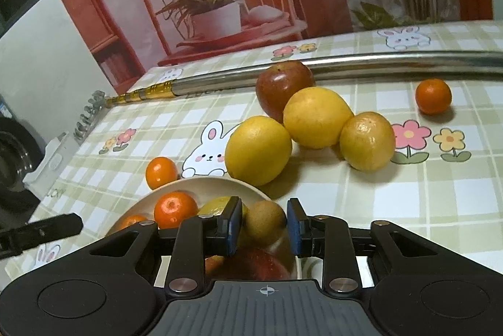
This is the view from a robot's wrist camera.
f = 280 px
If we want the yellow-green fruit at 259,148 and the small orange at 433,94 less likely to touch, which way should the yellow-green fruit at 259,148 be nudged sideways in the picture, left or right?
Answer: left
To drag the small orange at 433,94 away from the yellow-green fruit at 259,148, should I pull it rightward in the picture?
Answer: yes
